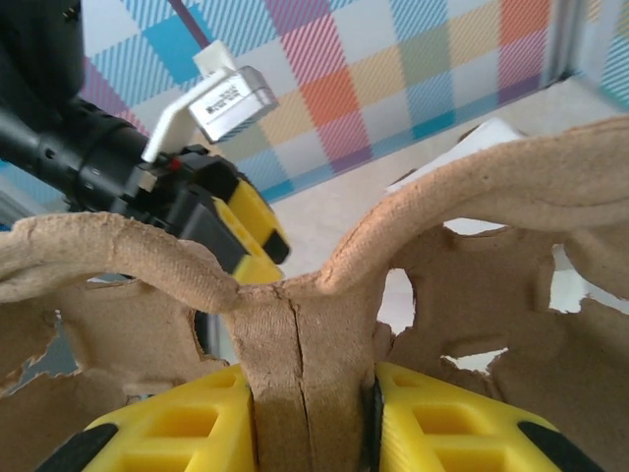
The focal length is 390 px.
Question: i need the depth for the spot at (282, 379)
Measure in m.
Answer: 0.072m

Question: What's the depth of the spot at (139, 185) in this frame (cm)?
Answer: 19.9cm

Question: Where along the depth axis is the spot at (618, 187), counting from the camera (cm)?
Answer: 6.4cm

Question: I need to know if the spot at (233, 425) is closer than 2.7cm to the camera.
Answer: no

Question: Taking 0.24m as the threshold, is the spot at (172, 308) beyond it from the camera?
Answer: no

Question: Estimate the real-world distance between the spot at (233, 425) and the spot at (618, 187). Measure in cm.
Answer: 7.5cm

